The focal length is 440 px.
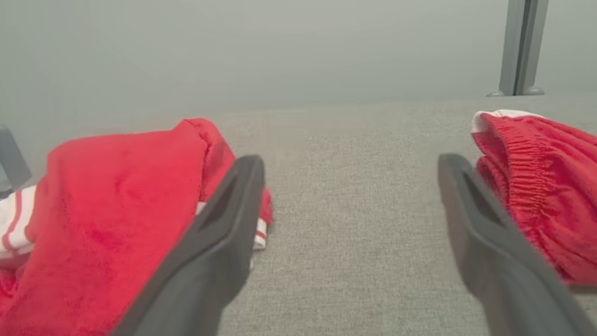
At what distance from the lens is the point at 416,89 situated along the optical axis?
2.567 feet

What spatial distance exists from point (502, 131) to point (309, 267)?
0.143m

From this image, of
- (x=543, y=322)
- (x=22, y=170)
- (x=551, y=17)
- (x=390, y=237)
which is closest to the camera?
(x=543, y=322)

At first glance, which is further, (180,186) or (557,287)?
(180,186)

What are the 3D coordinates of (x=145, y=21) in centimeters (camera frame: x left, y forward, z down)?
(25.7, 75.8, -24.8)

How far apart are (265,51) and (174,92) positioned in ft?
0.622

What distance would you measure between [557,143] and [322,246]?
0.156 metres

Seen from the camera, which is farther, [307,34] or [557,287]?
[307,34]

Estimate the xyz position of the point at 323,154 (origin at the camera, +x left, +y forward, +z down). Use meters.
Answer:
(-0.023, 0.388, -0.011)

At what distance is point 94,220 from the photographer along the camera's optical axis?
0.843 ft

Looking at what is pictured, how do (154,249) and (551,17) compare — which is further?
(551,17)

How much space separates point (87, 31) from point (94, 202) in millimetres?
622

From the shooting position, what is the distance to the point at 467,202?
82 mm

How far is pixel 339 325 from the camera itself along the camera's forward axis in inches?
9.51

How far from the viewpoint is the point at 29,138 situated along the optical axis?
3.017 ft

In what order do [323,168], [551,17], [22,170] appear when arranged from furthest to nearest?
[22,170], [551,17], [323,168]

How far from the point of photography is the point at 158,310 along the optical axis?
7.1 cm

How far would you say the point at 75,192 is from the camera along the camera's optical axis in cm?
26.7

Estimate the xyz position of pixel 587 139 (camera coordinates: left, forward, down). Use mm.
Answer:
(-178, 250, -16)

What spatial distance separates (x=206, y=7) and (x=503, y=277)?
2.464 feet

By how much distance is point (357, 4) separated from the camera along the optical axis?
71.3 cm

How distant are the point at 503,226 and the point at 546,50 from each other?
81.3cm

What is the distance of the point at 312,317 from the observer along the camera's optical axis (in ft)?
0.813
